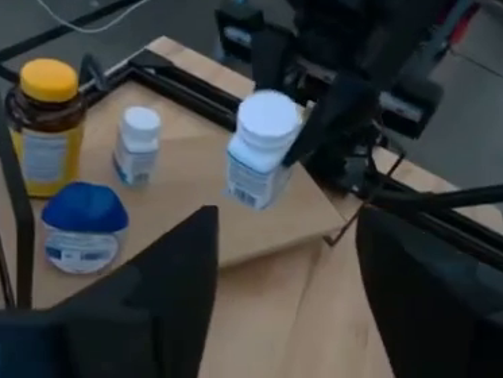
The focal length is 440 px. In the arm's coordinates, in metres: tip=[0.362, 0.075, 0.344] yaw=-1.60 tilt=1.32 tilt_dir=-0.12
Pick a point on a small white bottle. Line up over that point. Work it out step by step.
Small white bottle: at (140, 145)
Where the gripper would land: below the image
Error right in the image: about -0.064 m
Error up in the image: about 0.309 m
Image right, in the arm's axes = (cos(yaw), sin(yaw)) = (cos(-1.60), sin(-1.60)) = (-0.029, -1.000)
Image up, in the arm's axes = (-sin(yaw), cos(yaw)) = (1.000, -0.029)
Move = error right * image right + error up * image up = -0.064 * (-0.029, -1.000) + 0.309 * (1.000, -0.029) = (0.311, 0.055) m
Goal = tip + move = (0.362, 0.075) + (0.311, 0.055) = (0.673, 0.130) m
Distance to move = sqrt(0.311^2 + 0.055^2) = 0.316 m
Lined up to begin with (within 0.02 m)? 0.316 >= 0.02, so no
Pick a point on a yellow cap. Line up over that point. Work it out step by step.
Yellow cap: at (49, 80)
Where the gripper would land: below the image
Error right in the image: about -0.153 m
Error up in the image: about 0.279 m
Image right, in the arm's axes = (cos(yaw), sin(yaw)) = (cos(-1.60), sin(-1.60)) = (-0.029, -1.000)
Image up, in the arm's axes = (-sin(yaw), cos(yaw)) = (1.000, -0.029)
Move = error right * image right + error up * image up = -0.153 * (-0.029, -1.000) + 0.279 * (1.000, -0.029) = (0.283, 0.145) m
Goal = tip + move = (0.362, 0.075) + (0.283, 0.145) = (0.645, 0.220) m
Distance to move = sqrt(0.283^2 + 0.145^2) = 0.318 m
Lined up to begin with (within 0.02 m)? 0.318 >= 0.02, so no
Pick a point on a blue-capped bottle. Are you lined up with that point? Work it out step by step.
Blue-capped bottle: at (84, 226)
Where the gripper would land: below the image
Error right in the image: about -0.082 m
Error up in the image: about 0.179 m
Image right, in the arm's axes = (cos(yaw), sin(yaw)) = (cos(-1.60), sin(-1.60)) = (-0.029, -1.000)
Image up, in the arm's axes = (-sin(yaw), cos(yaw)) = (1.000, -0.029)
Move = error right * image right + error up * image up = -0.082 * (-0.029, -1.000) + 0.179 * (1.000, -0.029) = (0.181, 0.077) m
Goal = tip + move = (0.362, 0.075) + (0.181, 0.077) = (0.543, 0.152) m
Distance to move = sqrt(0.181^2 + 0.077^2) = 0.197 m
Lined up (within 0.02 m)? 0.197 >= 0.02, so no
